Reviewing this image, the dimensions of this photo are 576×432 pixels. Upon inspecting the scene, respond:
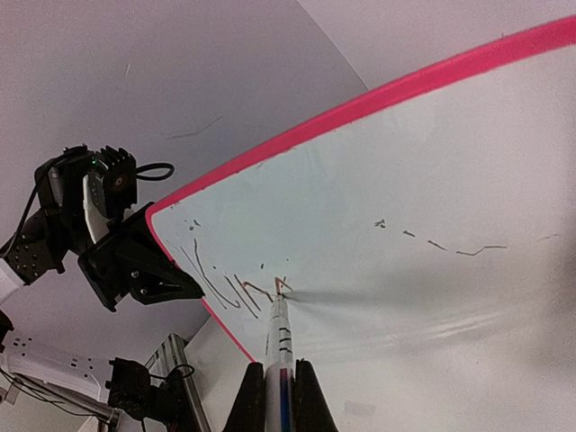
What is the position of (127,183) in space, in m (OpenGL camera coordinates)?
(-0.121, 0.027, -0.224)

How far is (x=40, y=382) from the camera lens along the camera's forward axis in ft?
1.623

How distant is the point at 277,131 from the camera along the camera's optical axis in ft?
2.176

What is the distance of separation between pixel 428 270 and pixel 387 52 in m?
0.627

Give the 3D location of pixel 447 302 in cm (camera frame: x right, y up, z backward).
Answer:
(6.2, -3.2, -10.0)

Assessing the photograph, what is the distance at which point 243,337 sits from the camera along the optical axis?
0.782 ft

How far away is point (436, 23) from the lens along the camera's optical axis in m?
0.419

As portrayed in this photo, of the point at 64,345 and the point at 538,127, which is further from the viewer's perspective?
the point at 64,345

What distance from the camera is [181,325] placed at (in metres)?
0.654

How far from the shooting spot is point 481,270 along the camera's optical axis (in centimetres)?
8.6

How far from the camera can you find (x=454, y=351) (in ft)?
0.364

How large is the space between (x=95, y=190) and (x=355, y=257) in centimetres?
20.2

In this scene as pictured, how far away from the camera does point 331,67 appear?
0.682 m

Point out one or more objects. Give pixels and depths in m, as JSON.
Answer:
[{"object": "white marker", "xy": [277, 346], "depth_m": 0.115}]

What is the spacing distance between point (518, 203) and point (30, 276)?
1.394ft

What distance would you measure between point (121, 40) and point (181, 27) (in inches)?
4.85

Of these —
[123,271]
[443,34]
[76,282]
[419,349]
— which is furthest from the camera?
[76,282]

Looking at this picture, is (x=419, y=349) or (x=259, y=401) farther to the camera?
(x=419, y=349)
